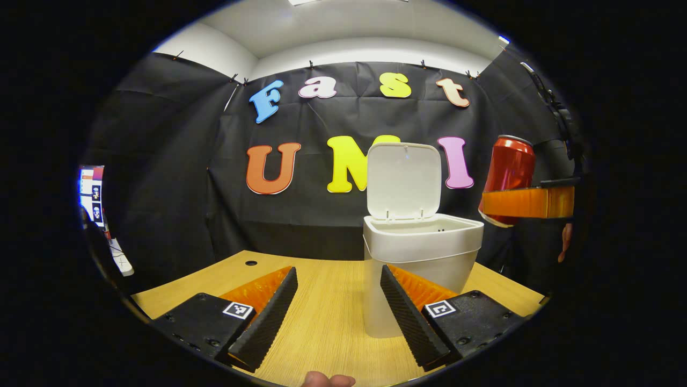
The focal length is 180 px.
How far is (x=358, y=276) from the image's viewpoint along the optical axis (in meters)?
0.52

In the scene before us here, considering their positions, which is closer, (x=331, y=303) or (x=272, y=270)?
(x=331, y=303)

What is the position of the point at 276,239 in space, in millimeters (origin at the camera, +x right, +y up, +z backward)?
(-283, -213, -695)

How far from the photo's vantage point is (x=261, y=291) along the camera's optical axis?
94 millimetres

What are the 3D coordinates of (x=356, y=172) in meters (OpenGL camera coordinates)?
(0.062, 0.117, -0.696)

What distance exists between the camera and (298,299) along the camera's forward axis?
37.6 cm

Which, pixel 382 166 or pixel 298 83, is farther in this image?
pixel 298 83

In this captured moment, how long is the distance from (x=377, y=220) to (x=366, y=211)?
307mm

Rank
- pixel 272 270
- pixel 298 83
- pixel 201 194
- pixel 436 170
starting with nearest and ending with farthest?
pixel 436 170 < pixel 272 270 < pixel 201 194 < pixel 298 83

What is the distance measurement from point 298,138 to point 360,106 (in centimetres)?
35.6

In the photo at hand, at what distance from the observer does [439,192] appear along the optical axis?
359 millimetres

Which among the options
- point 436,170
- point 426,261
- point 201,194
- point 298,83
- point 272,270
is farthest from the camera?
point 298,83

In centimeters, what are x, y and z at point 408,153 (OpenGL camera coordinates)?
(14.9, 10.9, -35.0)

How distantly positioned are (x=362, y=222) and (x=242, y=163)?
0.65 m

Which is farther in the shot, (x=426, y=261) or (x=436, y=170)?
(x=436, y=170)

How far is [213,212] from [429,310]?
93.5 cm

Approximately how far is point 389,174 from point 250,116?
864mm

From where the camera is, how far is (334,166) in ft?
2.31

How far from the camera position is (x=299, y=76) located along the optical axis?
2.460 feet

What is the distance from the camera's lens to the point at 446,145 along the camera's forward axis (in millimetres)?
644

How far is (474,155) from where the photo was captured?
2.063 ft

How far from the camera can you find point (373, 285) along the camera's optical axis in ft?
0.70

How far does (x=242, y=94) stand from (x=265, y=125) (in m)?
0.36
